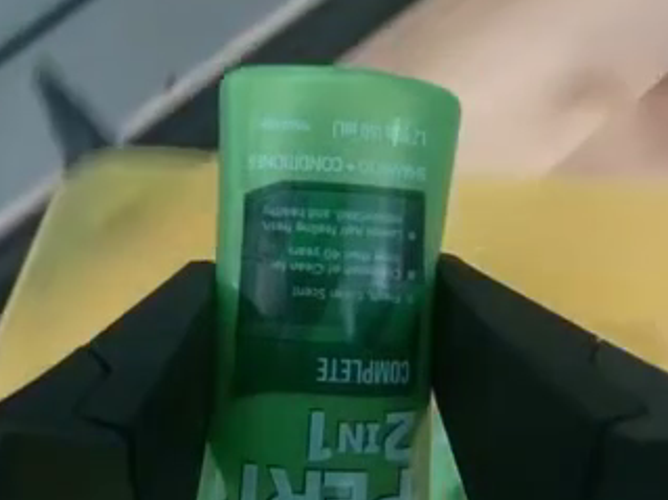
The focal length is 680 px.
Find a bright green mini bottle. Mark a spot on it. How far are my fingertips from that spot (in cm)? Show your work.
Where the fingertips would meet: at (325, 279), depth ≈ 11.0 cm
Bright green mini bottle: at (336, 250), depth ≈ 8.5 cm
Forward = object depth - fingertip depth = 8.5 - 11.0 = -2.5 cm
Right of the fingertips ≈ -0.1 cm
Down from the fingertips ≈ -0.8 cm
Total distance = √(forward² + right² + down²) = √((-2.5)² + (-0.1)² + (-0.8)²) = 2.6 cm
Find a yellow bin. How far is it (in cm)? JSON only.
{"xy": [635, 281], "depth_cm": 21.0}
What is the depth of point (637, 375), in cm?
6.7
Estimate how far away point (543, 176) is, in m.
0.239
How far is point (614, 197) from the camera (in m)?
0.227
